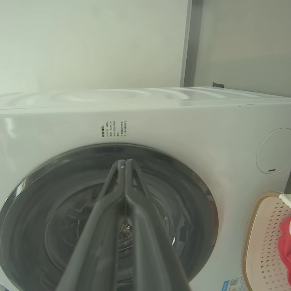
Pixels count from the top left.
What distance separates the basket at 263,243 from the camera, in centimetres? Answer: Around 46.3 cm.
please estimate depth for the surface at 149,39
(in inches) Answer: Around 34.9 in.
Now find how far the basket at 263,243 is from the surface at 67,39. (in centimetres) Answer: Around 95.2 cm.
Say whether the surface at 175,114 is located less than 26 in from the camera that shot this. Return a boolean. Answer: True
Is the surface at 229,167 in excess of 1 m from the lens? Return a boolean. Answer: False
